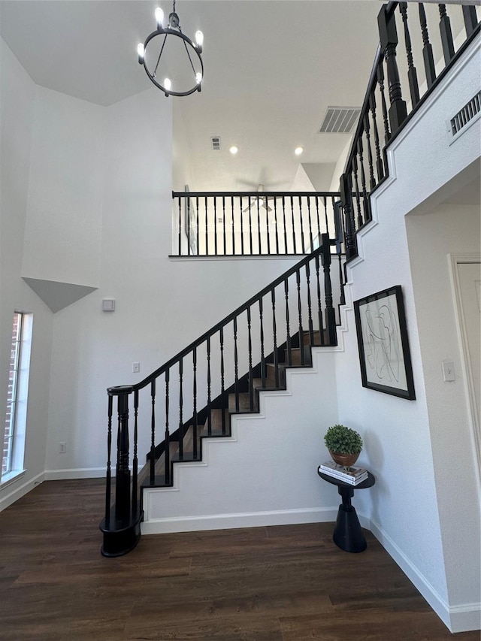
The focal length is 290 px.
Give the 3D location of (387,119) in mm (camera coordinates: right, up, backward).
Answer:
(1032, 1415, -2045)

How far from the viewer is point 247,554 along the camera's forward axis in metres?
2.15

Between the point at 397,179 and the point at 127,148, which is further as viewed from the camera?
the point at 127,148

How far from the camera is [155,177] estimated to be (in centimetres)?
418

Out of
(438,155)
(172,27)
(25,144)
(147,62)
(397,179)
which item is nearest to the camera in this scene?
(438,155)

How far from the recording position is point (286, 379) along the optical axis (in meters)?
2.66

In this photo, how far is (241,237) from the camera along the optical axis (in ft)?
13.8

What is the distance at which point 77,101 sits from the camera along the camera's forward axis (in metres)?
3.87

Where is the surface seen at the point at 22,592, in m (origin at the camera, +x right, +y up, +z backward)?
(-1.38, -1.73, -1.85)

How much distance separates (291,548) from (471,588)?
1096 millimetres

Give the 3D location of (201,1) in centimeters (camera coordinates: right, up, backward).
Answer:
(-46, 375, -342)

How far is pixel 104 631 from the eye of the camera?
1569 mm

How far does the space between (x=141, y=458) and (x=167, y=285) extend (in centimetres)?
225

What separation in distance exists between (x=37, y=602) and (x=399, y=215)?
10.8 ft

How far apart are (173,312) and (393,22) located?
3.35m

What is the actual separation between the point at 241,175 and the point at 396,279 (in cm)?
558

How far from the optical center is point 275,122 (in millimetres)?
5156

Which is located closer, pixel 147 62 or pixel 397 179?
pixel 397 179

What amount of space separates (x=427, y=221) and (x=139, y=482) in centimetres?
310

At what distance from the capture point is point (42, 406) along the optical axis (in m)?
3.54

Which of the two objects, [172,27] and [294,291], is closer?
[172,27]

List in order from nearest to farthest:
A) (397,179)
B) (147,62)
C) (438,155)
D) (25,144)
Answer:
1. (438,155)
2. (397,179)
3. (25,144)
4. (147,62)

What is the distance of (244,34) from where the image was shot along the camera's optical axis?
377 centimetres
